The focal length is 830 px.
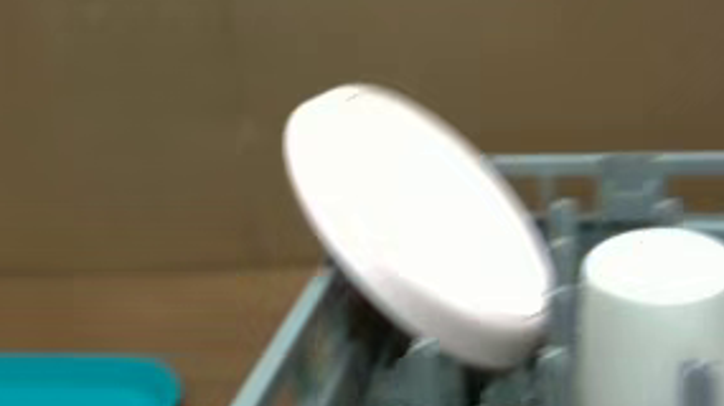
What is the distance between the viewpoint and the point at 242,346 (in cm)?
55.2

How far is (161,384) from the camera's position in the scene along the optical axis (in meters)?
0.492

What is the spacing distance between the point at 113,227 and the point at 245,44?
19.8cm

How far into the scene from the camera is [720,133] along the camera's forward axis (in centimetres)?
60.0

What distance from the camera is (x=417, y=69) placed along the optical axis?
601 millimetres

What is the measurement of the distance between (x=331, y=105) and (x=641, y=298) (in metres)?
0.188

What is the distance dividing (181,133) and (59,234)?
0.494 feet

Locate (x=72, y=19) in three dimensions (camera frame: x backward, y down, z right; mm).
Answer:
(-605, -142, -223)

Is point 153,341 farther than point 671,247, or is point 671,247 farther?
point 153,341

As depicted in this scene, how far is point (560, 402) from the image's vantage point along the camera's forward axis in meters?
0.354

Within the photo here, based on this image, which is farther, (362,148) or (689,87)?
(689,87)

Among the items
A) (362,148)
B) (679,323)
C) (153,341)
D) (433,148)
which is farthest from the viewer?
(153,341)

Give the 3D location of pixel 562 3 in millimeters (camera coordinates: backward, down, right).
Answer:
(-575, -135, 132)

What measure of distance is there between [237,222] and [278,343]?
0.315 m

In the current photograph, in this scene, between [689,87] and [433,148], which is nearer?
[433,148]

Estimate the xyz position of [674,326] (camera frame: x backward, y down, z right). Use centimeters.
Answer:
(-34.2, 4.7, 11.8)

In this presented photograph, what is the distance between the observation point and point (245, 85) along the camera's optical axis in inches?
24.24

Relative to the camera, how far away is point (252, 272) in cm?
65.8

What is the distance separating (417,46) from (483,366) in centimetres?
26.1

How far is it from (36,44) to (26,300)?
0.209 m

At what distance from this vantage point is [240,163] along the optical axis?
64.1cm

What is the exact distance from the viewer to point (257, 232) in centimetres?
66.2

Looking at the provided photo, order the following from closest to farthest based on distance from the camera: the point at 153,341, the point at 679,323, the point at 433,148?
the point at 679,323 → the point at 433,148 → the point at 153,341
